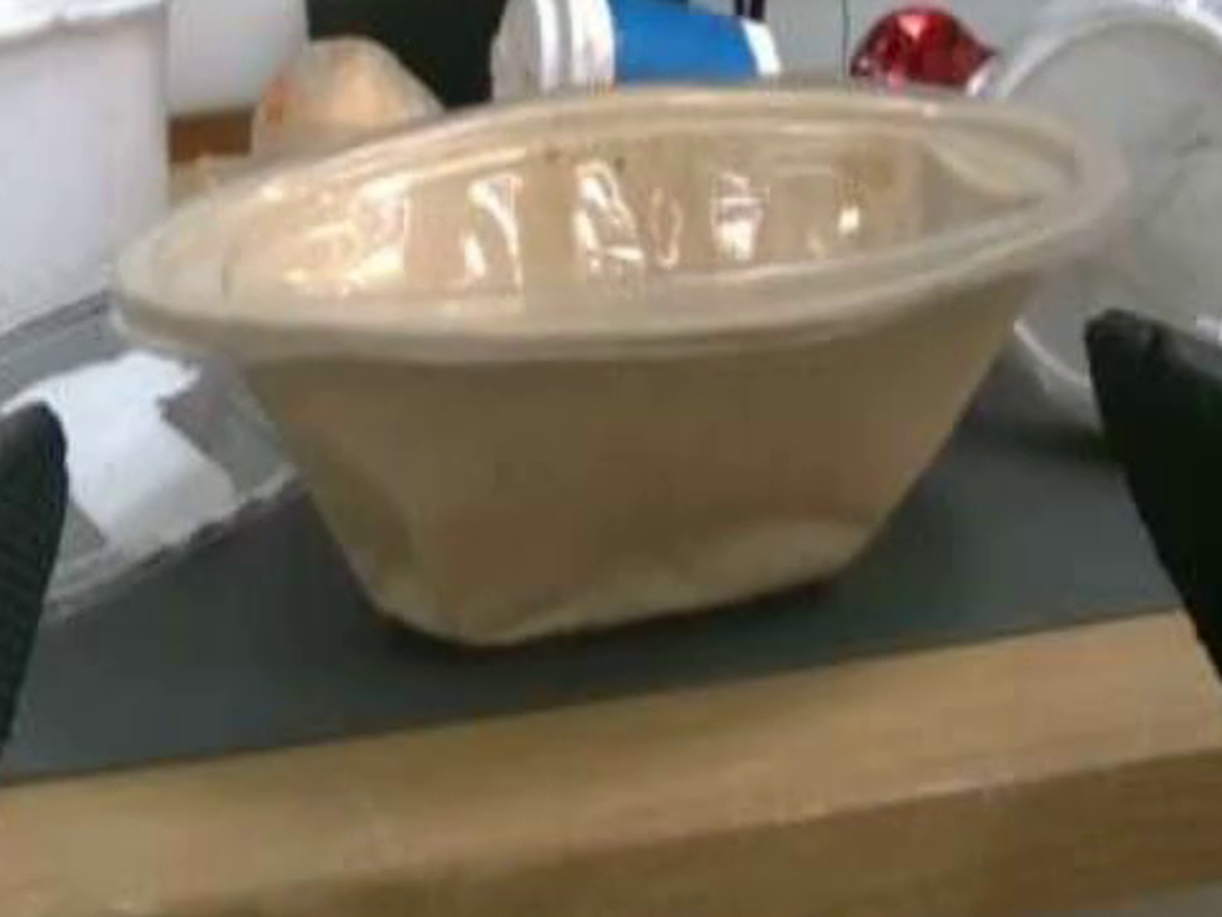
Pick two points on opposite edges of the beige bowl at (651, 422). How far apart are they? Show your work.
Real span ≈ 10.8 cm
Endpoints: (594, 95), (684, 611)
Apparent span = √((684 − 594)² + (611 − 95)²) = 524 px
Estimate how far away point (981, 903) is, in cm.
19.7
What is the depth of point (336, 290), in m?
0.276
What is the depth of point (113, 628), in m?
0.261
